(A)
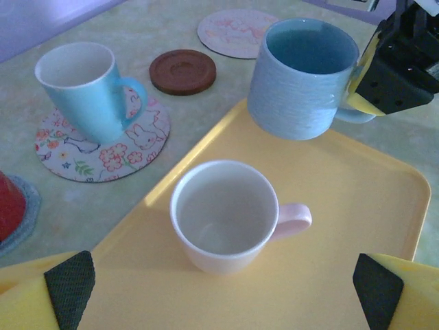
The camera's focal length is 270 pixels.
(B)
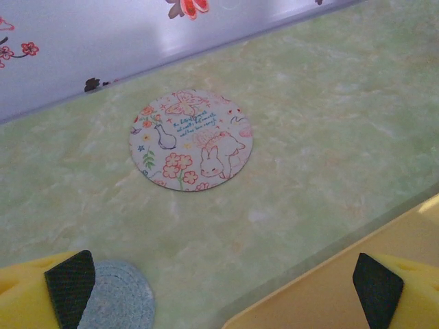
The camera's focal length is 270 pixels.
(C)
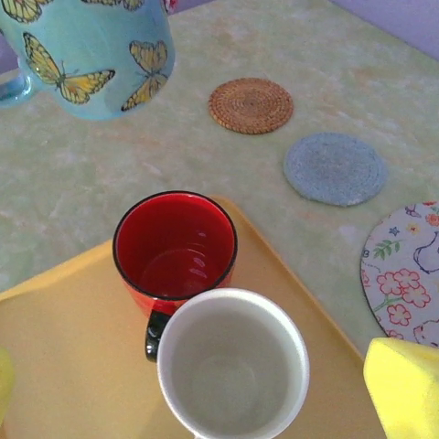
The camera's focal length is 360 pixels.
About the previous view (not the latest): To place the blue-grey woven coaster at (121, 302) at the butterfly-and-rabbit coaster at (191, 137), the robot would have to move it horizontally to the right in the image.
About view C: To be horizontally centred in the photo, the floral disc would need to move left.
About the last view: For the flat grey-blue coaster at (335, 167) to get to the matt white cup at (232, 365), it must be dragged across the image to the left.
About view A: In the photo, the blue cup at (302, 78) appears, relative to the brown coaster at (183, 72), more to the right.
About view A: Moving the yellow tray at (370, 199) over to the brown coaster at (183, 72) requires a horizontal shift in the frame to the left.
